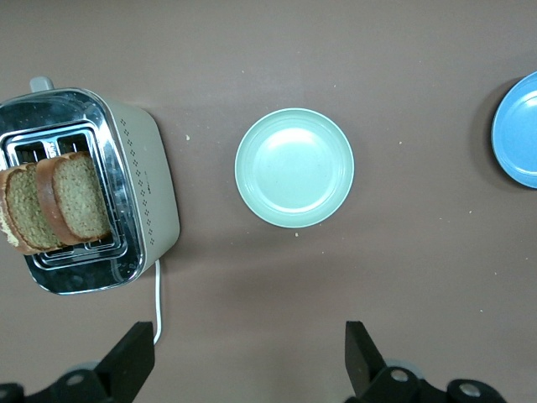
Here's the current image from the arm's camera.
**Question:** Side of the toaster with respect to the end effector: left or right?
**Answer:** left

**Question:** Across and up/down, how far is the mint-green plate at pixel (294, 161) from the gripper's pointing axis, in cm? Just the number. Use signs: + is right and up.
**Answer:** 4.9, 10.1

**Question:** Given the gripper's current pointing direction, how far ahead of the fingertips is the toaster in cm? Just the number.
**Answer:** 22.1

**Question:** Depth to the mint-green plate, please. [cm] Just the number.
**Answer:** 55.4

